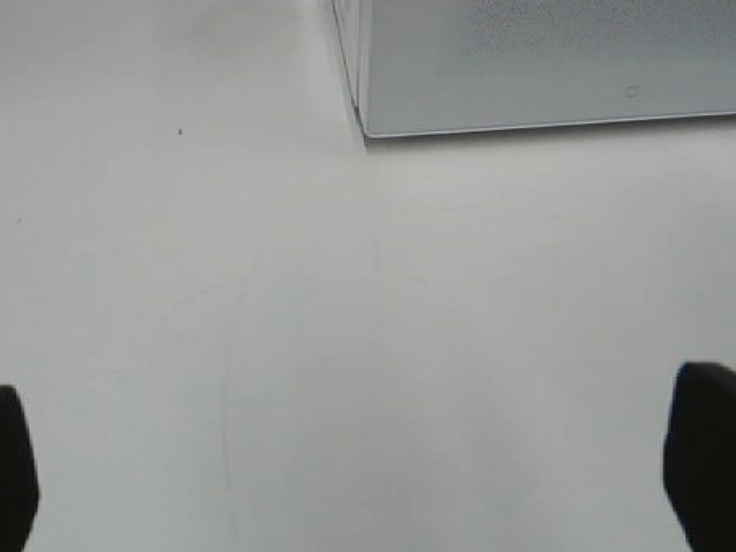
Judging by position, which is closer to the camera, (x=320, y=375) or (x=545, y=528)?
(x=545, y=528)

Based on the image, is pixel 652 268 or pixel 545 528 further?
pixel 652 268

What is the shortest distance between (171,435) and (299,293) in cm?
10.9

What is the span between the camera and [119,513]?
0.36 metres

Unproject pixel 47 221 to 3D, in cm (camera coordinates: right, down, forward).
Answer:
(-19.5, -3.3, 48.6)

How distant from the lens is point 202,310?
1.453 ft

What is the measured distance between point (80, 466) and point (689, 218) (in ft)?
1.23

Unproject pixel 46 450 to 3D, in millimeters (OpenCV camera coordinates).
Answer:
(-154, 84, 384)

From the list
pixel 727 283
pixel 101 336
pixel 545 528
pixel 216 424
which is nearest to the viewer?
pixel 545 528

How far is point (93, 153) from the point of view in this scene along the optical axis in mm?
528

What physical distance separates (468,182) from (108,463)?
0.908 ft

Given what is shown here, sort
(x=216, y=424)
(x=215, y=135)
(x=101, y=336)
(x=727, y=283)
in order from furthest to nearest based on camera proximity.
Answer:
(x=215, y=135) → (x=727, y=283) → (x=101, y=336) → (x=216, y=424)

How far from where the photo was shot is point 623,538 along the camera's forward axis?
14.32 inches

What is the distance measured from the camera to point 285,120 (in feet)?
1.82

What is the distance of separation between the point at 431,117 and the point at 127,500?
29.3 centimetres

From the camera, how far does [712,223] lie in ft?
1.63

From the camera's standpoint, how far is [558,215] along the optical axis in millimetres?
499

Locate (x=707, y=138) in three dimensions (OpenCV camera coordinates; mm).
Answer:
(229, -93, 550)

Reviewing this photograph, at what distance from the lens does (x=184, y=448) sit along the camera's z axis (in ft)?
1.27

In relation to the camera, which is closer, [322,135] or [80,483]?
[80,483]

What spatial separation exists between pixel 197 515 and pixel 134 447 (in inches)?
1.94

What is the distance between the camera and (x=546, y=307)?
17.71 inches

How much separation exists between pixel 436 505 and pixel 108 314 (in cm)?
20.6
